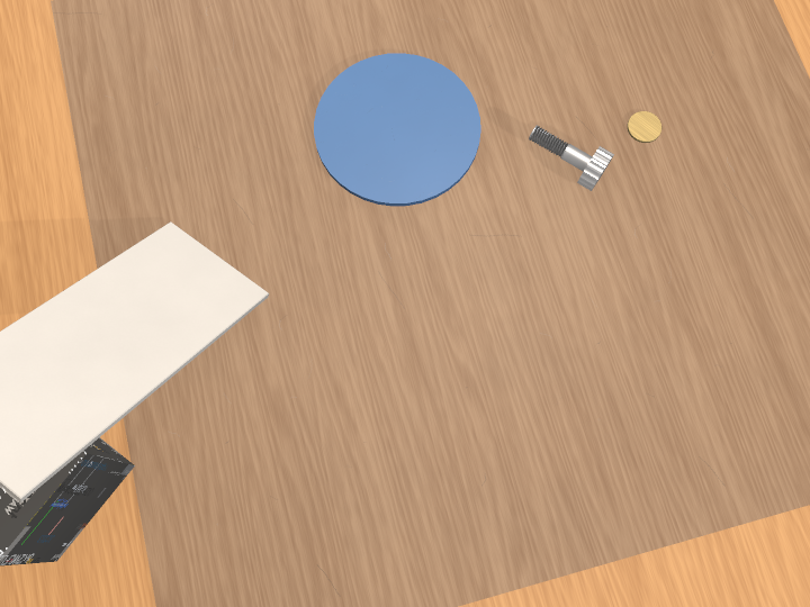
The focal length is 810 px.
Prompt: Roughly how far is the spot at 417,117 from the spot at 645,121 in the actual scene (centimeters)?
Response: 14

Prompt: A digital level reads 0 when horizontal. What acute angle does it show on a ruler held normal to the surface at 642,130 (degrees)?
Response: 90

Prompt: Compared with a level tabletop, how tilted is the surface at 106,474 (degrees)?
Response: 90

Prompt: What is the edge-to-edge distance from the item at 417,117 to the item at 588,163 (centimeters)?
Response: 3

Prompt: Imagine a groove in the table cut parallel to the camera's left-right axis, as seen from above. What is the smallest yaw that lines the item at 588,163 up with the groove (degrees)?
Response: 33

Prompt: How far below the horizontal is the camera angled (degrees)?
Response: 74

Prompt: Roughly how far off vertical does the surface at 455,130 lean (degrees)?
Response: 90

